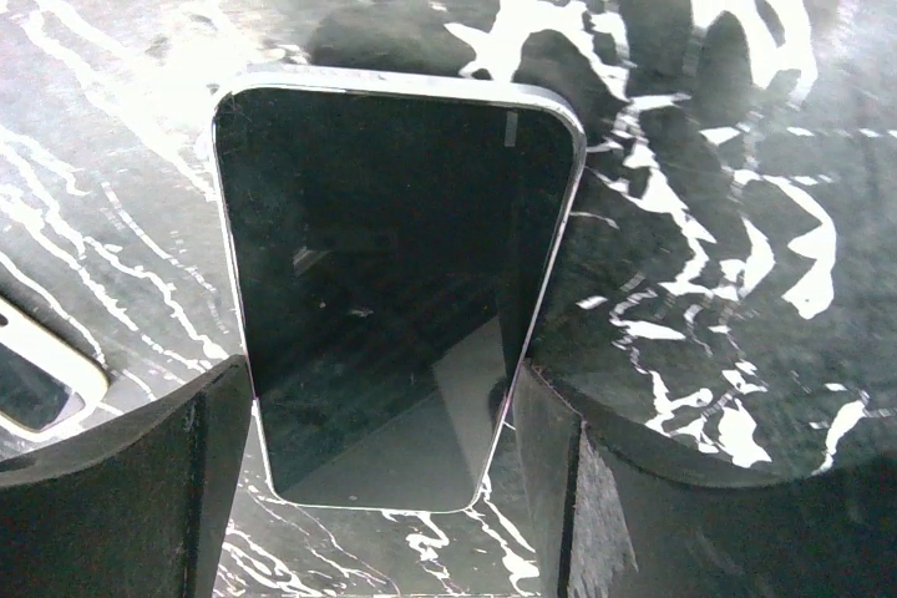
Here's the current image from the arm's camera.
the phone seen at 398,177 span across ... 7.0 centimeters
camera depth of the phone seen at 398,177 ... 10.5 centimeters
